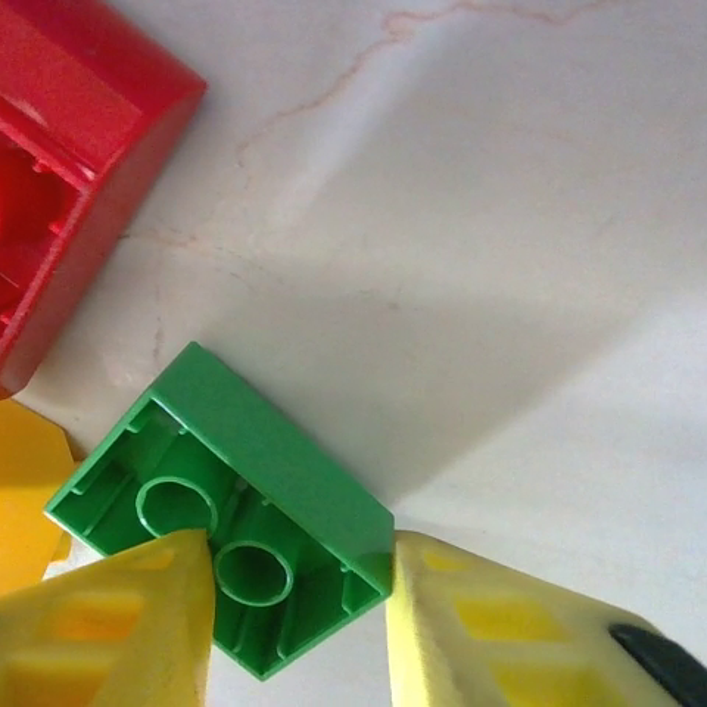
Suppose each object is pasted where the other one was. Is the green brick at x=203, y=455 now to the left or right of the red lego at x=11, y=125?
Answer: Left.
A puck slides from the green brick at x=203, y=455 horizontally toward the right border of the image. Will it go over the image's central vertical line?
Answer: Yes.
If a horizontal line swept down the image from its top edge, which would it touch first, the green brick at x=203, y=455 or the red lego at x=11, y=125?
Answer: The red lego.
